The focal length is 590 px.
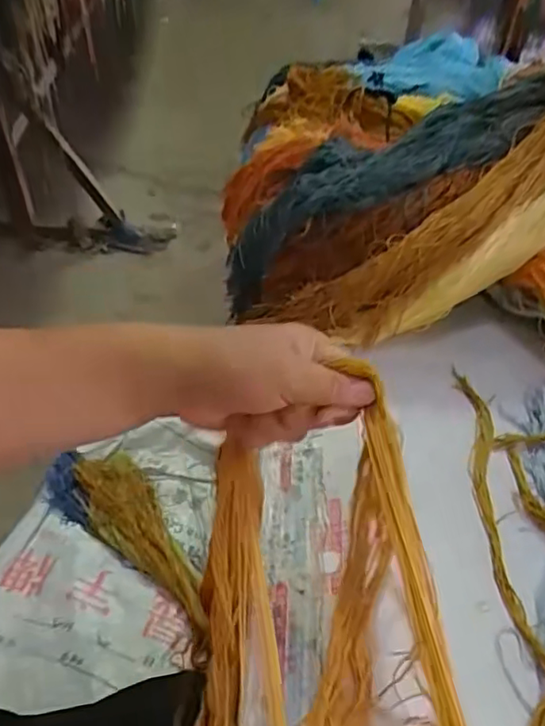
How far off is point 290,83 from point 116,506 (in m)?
0.716

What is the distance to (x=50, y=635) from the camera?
35.79 inches

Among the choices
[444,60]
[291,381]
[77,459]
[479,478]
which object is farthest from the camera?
[77,459]

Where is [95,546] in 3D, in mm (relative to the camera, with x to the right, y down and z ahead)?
(-322, 336, 1031)

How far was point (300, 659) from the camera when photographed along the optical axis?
366 mm

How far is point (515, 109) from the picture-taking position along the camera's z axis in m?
0.564

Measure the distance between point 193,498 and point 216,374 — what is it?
82.6 centimetres

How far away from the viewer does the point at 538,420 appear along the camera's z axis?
1.682ft

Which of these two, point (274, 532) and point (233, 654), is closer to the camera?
point (233, 654)

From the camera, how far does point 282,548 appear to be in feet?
1.389

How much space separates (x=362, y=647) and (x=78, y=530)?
2.657ft

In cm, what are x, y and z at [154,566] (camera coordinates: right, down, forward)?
(-21.1, 36.3, 100.0)

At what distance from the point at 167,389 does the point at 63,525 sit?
0.837 m

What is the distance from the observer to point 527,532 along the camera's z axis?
44.0 cm

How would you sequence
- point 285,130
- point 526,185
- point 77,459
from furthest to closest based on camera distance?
point 77,459 → point 285,130 → point 526,185

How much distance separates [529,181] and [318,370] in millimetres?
312

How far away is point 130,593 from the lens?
97.3 cm

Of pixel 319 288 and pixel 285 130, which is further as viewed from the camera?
pixel 285 130

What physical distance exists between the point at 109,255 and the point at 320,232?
1.204 meters

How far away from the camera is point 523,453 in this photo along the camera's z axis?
0.490 meters

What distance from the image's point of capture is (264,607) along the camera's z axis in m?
0.361

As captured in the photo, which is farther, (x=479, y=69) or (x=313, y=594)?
(x=479, y=69)

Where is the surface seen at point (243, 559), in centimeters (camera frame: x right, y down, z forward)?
(-1.9, 13.0, 37.0)
